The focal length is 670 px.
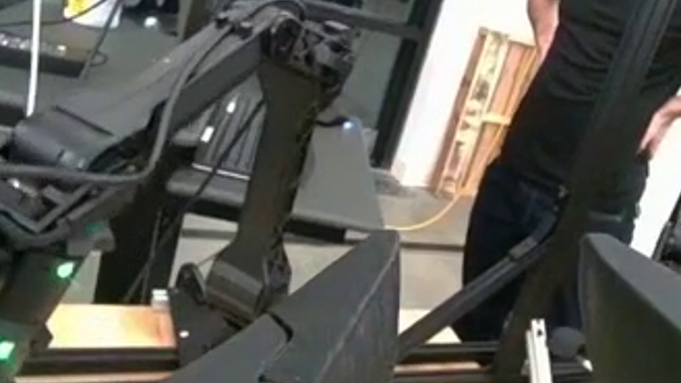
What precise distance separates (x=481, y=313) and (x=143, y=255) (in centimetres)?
48.6

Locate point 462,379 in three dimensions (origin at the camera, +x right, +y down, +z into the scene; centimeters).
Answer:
(16.4, 24.9, 89.3)

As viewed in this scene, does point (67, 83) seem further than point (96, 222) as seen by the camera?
Yes

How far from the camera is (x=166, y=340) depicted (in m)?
0.82

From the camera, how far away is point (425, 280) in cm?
304.3

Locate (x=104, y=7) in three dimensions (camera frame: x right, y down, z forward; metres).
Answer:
(-0.486, -0.385, 1.438)

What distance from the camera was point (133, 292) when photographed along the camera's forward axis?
96.4 cm

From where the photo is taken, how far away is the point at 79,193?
425mm

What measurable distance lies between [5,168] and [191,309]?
447 millimetres

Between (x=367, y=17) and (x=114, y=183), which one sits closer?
(x=114, y=183)

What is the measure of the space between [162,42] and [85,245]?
118.3 cm

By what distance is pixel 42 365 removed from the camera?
73.3cm

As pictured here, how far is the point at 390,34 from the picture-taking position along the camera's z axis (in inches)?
148.42

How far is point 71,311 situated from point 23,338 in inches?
15.66

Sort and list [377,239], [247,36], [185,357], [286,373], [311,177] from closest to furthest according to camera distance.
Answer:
[286,373] < [377,239] < [247,36] < [185,357] < [311,177]

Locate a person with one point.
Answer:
(570,50)

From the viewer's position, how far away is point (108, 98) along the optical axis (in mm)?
481

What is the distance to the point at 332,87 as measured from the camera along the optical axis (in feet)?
2.09
